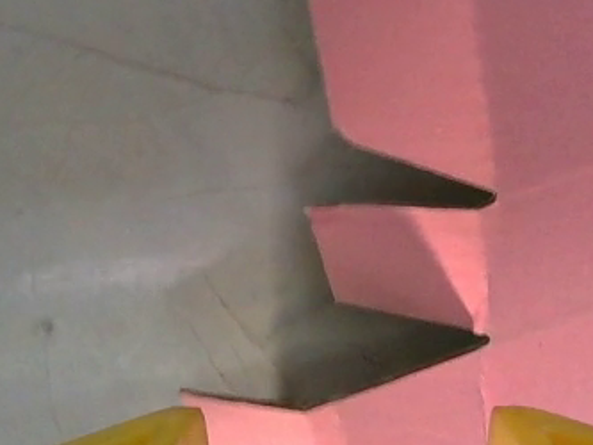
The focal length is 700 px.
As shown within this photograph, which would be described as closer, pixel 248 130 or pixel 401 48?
pixel 401 48

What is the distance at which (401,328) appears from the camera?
155 mm

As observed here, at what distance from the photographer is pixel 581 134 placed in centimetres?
10.6

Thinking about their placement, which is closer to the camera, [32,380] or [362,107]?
[362,107]

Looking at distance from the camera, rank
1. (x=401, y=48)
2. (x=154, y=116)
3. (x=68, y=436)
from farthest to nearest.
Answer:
(x=68, y=436) → (x=154, y=116) → (x=401, y=48)

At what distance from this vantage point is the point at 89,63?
11.6 cm

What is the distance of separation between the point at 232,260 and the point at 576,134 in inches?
2.67

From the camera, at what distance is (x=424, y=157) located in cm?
10.7

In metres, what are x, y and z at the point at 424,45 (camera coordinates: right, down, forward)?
(0.019, -0.026, 0.099)

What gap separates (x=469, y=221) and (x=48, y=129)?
0.233 feet

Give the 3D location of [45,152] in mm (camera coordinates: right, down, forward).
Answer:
(-42, -12, 120)

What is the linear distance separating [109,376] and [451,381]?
6.7 cm

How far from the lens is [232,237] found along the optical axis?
0.14 m

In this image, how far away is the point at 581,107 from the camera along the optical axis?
4.10 inches

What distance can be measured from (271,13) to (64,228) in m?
0.05

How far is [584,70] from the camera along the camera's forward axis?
10.2 cm

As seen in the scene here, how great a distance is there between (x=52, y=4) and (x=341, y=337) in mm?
87

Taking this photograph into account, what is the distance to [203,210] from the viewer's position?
132mm

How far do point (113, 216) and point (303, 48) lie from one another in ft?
0.15

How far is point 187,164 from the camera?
0.13 meters

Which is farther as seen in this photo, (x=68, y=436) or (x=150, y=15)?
(x=68, y=436)

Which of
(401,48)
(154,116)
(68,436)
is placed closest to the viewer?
(401,48)

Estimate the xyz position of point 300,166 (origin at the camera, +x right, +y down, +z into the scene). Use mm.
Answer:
(1, -11, 133)
